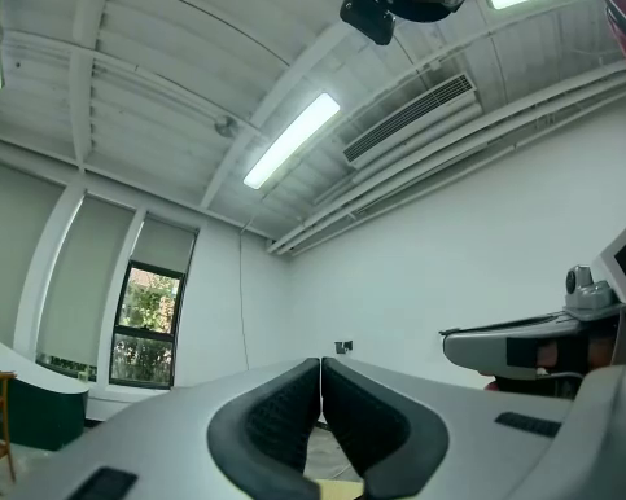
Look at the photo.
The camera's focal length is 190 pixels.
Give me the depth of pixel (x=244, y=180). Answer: I'd estimate 211.2 cm.
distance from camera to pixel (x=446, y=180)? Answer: 188.6 cm, roughly.
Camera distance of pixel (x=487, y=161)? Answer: I'd say 155.7 cm.
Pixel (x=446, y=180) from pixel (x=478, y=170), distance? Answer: About 40.7 cm, straight-line.
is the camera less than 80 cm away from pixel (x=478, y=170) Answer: No
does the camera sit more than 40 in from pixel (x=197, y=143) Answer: Yes
